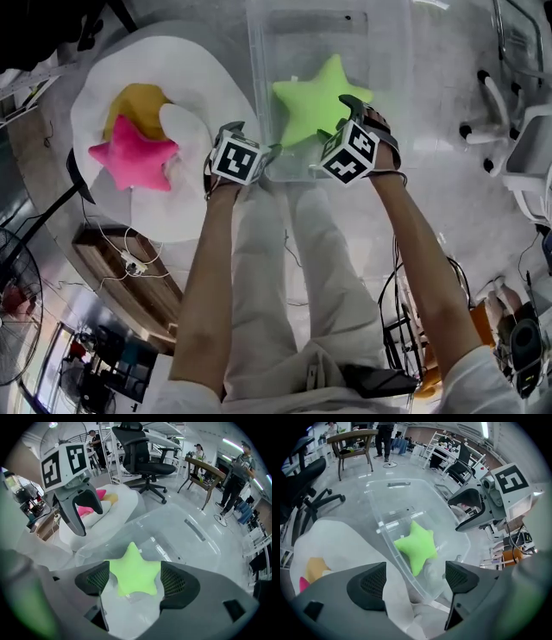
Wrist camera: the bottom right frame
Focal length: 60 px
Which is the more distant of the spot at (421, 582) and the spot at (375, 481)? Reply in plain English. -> It's the spot at (421, 582).
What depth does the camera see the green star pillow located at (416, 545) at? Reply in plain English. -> The depth is 0.385 m.
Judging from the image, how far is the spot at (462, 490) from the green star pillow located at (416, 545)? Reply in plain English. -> I get 0.345 m.
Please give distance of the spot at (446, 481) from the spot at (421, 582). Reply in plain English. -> Estimated: 2.661 m.
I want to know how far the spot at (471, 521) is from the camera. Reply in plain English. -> The depth is 0.116 m.
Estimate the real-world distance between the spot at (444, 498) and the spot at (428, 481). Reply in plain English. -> roughly 0.543 m
